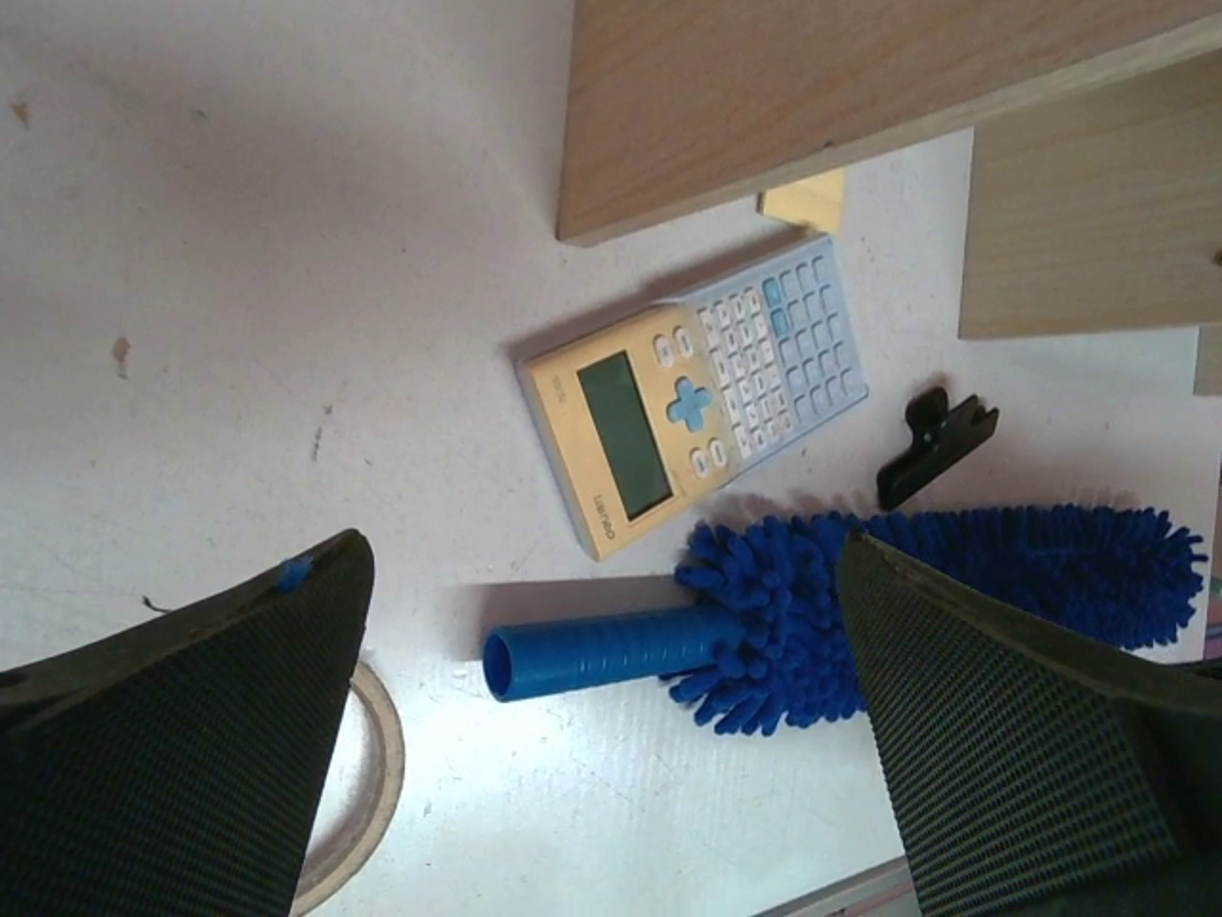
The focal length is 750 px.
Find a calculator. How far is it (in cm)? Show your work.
Location: (655, 409)
Edges: (667, 300), (742, 470)
Apparent size = √((742 - 667)² + (470 - 300)²) = 186 px
Physical size ≈ 7.6 cm
Depth = focal length × physical size / apparent size = 750 × 7.6 / 186 = 30.6 cm
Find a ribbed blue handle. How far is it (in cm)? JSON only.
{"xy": [531, 660], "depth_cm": 24.4}
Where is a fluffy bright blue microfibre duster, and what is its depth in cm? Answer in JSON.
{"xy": [1104, 574], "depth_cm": 43.9}
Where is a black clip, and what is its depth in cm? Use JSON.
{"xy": [944, 434], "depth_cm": 38.1}
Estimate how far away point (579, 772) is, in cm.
29.3
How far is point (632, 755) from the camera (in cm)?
30.6
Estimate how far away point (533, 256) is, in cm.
26.7
